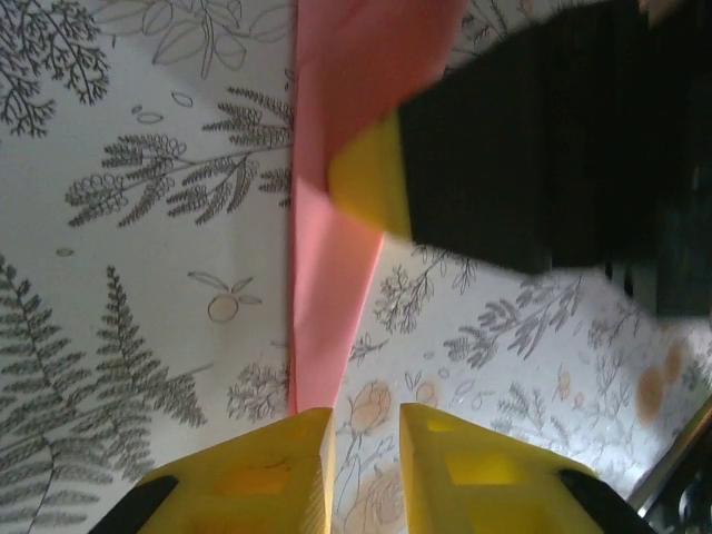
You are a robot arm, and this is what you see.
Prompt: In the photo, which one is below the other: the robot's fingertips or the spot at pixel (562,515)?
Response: the spot at pixel (562,515)

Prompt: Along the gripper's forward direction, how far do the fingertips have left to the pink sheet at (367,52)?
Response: 97 millimetres

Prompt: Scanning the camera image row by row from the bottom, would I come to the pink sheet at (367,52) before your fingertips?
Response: no

